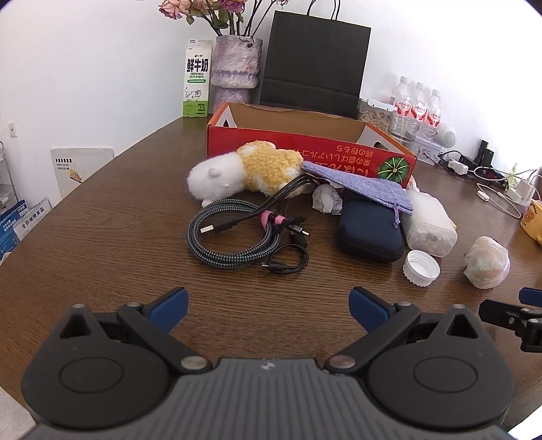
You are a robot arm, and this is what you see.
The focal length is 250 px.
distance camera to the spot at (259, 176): 11 in
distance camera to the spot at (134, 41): 23 in
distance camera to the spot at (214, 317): 7 in
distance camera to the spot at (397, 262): 9 in
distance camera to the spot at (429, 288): 8 in
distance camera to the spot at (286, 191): 10 in
